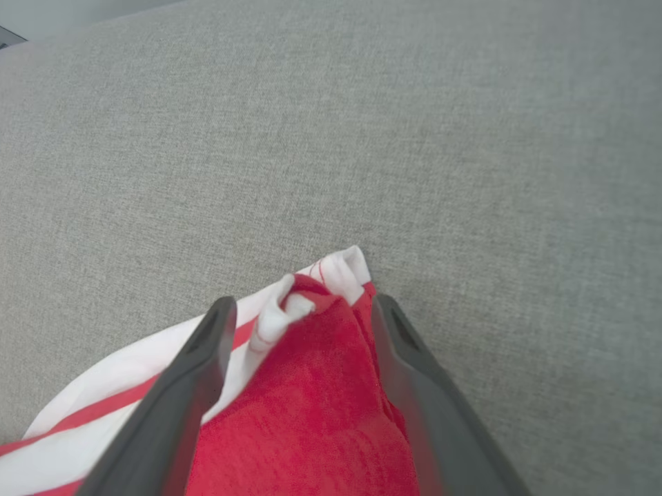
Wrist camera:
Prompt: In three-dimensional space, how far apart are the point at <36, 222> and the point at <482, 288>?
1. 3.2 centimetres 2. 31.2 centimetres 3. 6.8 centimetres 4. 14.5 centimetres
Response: 2

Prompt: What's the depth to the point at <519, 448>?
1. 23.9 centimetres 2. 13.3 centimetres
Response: 2

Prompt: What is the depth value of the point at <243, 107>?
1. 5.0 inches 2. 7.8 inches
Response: 2

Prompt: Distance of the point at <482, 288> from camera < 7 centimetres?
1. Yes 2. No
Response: 2

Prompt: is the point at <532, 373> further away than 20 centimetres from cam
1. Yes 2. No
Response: 2

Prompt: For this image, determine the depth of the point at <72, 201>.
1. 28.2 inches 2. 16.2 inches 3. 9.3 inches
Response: 3

